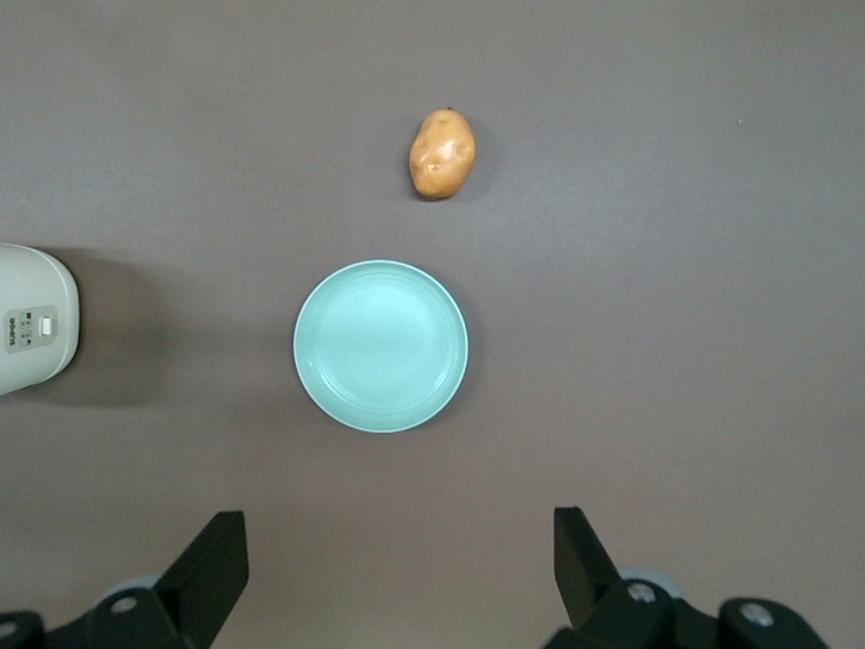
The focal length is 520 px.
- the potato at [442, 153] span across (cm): 6.6
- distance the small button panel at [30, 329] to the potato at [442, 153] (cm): 45.7
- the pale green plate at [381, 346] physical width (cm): 19.8
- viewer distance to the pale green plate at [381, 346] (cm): 60.6
